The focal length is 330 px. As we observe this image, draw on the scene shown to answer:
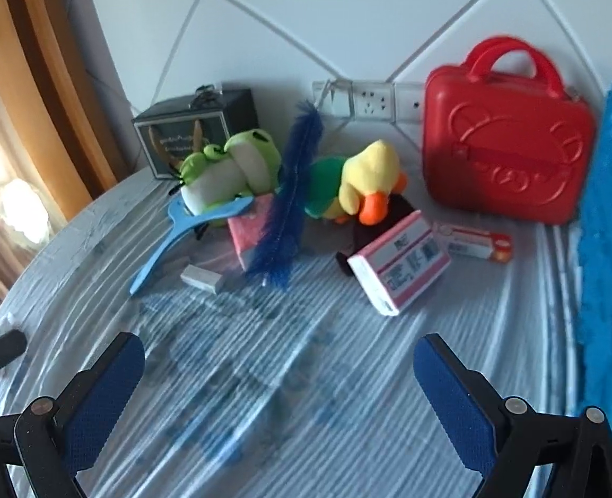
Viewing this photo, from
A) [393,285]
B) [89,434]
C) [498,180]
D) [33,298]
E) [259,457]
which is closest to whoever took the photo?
[89,434]

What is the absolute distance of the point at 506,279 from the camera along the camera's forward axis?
414mm

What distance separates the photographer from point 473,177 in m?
0.462

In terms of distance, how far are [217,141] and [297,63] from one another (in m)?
0.229

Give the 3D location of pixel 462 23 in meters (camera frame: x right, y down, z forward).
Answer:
(0.285, -0.387, 0.425)

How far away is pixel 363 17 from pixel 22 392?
88.7 centimetres

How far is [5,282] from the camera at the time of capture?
1.139m

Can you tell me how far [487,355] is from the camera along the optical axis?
0.343m

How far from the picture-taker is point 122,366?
3.51 inches

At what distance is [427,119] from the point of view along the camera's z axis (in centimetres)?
46.3

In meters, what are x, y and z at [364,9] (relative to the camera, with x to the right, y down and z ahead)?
(0.114, -0.424, 0.464)

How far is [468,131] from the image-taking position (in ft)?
1.368

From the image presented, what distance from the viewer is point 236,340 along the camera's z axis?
0.416 m

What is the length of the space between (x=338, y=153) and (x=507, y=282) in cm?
44.7

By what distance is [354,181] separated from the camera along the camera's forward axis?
0.444 metres

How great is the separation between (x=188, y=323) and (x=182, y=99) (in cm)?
52.8

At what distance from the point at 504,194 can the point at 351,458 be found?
17.26 inches

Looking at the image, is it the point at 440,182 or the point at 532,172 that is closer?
the point at 532,172

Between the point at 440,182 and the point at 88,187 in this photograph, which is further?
the point at 88,187

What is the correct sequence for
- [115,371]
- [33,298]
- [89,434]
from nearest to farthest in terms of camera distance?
1. [89,434]
2. [115,371]
3. [33,298]

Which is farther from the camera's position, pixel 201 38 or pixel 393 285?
pixel 201 38

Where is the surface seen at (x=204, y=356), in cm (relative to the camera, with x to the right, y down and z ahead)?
(-13.2, 14.3, 40.2)

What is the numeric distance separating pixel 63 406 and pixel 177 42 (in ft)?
2.546
